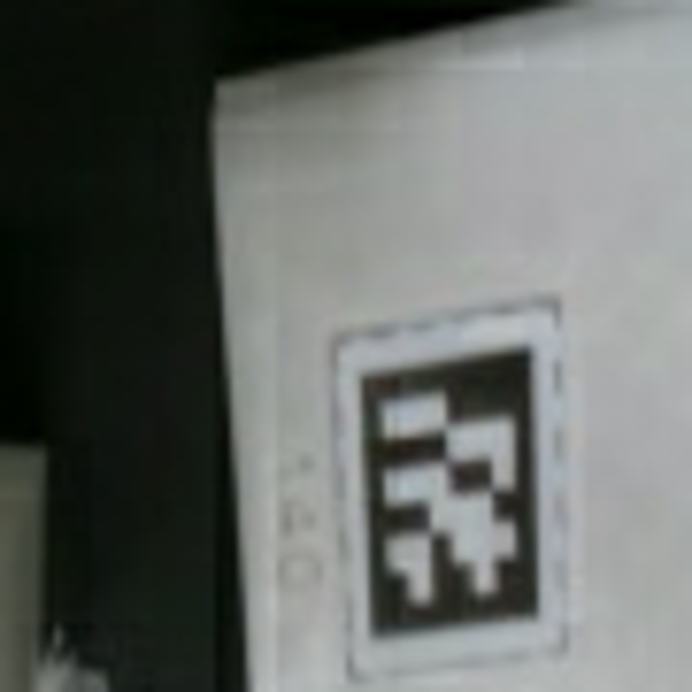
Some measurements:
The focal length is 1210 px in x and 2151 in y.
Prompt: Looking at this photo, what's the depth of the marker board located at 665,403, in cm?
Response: About 14.2cm from the camera.

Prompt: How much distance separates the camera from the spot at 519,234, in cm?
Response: That's 13.9cm.

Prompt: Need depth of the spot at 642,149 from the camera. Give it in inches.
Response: Roughly 5.4in.

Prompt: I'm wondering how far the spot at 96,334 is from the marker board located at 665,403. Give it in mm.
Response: Around 69mm.

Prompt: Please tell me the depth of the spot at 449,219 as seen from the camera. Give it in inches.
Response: Maybe 5.4in.

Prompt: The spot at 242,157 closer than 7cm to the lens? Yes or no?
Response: No.

